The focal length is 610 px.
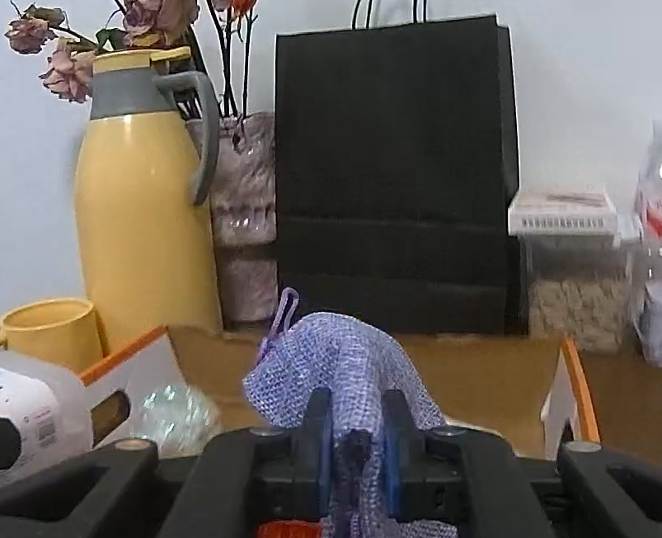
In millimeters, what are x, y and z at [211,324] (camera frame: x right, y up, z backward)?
(-122, -57, -619)

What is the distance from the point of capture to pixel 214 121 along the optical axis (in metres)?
0.546

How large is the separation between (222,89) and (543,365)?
47.0 cm

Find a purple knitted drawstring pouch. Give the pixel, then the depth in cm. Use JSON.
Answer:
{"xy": [341, 369], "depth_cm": 14.0}

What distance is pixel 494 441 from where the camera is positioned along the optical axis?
92 mm

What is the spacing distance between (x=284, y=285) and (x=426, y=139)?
230 millimetres

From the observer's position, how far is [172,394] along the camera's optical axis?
15.55 inches

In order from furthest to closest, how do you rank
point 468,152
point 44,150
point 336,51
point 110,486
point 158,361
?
point 44,150, point 336,51, point 468,152, point 158,361, point 110,486

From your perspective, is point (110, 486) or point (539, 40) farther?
point (539, 40)

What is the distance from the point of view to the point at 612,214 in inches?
18.96

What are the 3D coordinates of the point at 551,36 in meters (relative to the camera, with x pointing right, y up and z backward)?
(0.240, 0.254, -0.610)

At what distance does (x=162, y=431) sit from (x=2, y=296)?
2.975ft

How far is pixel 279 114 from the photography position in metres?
0.652

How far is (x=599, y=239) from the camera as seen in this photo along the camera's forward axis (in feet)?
1.697

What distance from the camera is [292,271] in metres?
0.684

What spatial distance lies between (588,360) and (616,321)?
1.81 inches

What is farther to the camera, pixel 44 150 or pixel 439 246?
pixel 44 150

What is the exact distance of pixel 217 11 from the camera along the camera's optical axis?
0.585 meters
